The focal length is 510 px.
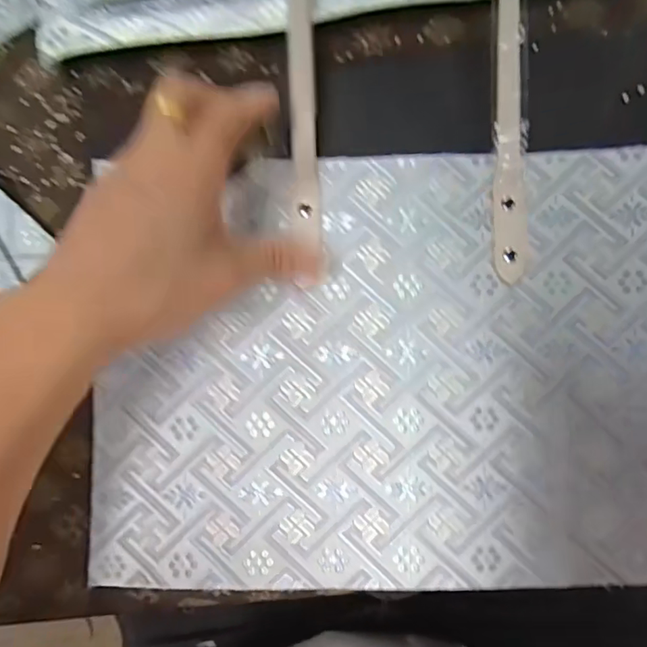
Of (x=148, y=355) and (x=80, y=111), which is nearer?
(x=148, y=355)

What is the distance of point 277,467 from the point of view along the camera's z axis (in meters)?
0.320

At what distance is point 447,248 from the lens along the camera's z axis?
332 millimetres

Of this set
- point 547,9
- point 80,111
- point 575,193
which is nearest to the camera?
point 575,193

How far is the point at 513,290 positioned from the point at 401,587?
197mm

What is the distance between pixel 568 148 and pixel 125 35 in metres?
0.292

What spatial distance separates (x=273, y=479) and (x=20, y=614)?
0.183 meters

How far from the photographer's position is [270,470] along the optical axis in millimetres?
321

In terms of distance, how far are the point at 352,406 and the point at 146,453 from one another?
0.134 m

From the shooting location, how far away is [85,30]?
0.381 metres

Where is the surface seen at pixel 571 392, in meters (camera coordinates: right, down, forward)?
(0.153, 0.042, 0.296)

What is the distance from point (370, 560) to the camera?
0.298m

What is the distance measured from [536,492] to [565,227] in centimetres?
16.8

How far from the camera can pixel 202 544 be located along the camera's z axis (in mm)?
320

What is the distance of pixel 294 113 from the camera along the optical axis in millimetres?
351

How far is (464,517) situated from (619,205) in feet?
0.719

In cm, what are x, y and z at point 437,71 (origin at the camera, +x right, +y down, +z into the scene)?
(8.0, -16.8, 36.6)

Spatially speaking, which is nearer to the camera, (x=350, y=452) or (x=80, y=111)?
(x=350, y=452)

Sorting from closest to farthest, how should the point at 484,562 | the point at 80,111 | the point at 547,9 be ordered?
the point at 484,562, the point at 547,9, the point at 80,111

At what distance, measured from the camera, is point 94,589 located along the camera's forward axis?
0.332 meters

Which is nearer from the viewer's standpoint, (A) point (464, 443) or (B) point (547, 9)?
(A) point (464, 443)

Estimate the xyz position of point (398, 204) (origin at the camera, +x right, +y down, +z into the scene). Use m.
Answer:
(0.051, -0.075, 0.342)

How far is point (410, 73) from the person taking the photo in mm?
369
